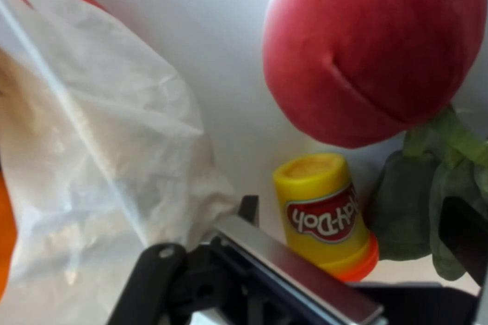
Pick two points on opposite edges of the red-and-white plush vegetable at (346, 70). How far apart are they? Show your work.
True size ≈ 6.9 cm
Edges: (263, 70), (468, 70)
Size in the image = 468 - 263 = 205 px
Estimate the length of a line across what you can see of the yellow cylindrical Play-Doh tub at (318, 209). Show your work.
True size ≈ 3.8 cm
Edges: (285, 236), (358, 208)
Size in the image = √((358 - 285)² + (236 - 208)²) = 78 px
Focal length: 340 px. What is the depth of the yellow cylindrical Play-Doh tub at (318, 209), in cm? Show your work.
Depth = focal length × true size / size in the image = 340 × 3.8 / 78 = 16.6 cm
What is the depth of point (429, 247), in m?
0.199
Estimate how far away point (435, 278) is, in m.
0.231
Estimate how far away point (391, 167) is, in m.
0.174
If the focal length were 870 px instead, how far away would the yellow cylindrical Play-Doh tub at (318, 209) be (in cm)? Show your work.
Depth = focal length × true size / size in the image = 870 × 3.8 / 78 = 42.4 cm
